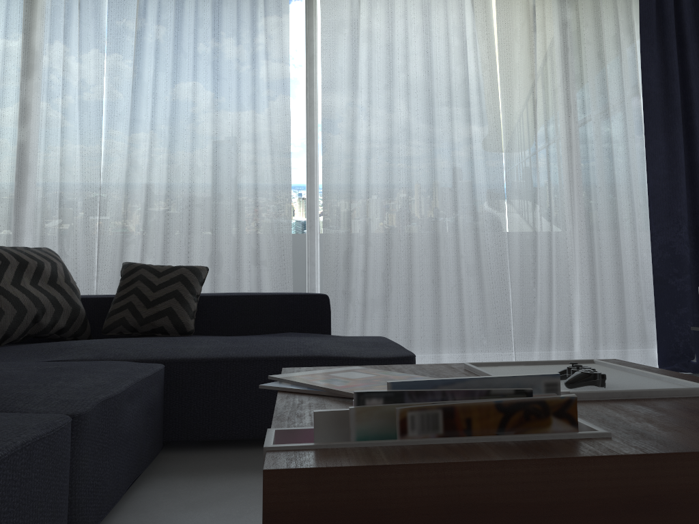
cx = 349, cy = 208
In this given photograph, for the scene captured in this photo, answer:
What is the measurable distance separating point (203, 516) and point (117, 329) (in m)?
1.39

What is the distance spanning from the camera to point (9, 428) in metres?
0.98

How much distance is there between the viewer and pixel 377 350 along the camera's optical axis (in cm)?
222

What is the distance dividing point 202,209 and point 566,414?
10.2 ft

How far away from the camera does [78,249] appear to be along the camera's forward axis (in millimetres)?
3478

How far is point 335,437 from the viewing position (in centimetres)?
70

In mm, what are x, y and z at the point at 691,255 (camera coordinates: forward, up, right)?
(3753, -295, 2127)

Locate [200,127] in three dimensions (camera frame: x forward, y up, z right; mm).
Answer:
(3634, 488, -899)

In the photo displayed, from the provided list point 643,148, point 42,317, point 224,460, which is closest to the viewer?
point 224,460

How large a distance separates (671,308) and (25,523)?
12.0 feet

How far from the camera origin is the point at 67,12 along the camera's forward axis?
359 centimetres

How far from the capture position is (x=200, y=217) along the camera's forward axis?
357 centimetres

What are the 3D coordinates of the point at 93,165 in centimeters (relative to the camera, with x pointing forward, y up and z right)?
(353, 25, -150)

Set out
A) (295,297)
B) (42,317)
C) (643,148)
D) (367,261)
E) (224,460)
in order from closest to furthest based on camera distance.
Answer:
(224,460) < (42,317) < (295,297) < (367,261) < (643,148)

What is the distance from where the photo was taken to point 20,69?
139 inches

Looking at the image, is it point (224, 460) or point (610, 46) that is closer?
point (224, 460)

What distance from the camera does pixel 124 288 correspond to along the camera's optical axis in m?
2.72

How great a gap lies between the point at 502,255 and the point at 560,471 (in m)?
3.07

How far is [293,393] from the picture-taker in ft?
3.41

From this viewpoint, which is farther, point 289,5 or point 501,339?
point 289,5

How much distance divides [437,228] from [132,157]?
6.02ft

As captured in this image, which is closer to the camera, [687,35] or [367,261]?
[367,261]

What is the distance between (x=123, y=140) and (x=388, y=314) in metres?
1.88
